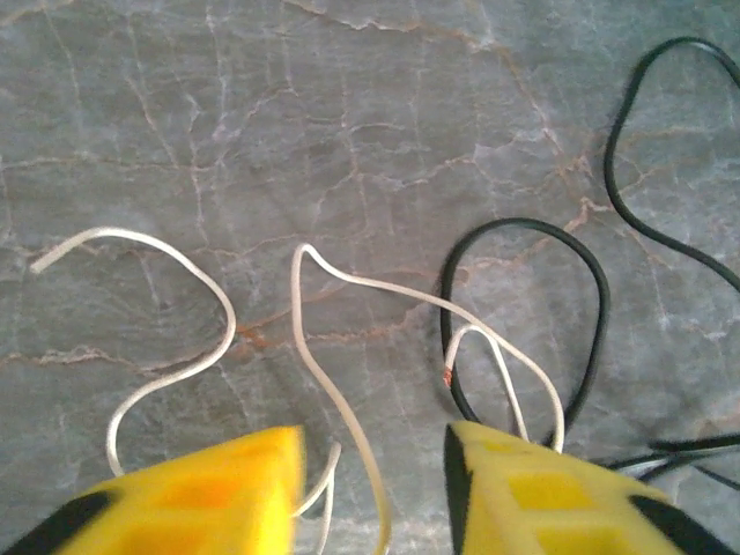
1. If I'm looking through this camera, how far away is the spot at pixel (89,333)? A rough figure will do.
Approx. 11 cm.
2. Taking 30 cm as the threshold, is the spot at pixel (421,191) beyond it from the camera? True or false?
False.
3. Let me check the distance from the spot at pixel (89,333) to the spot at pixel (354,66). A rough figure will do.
Approx. 11 cm.
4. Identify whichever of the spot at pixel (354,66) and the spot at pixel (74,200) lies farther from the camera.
The spot at pixel (354,66).
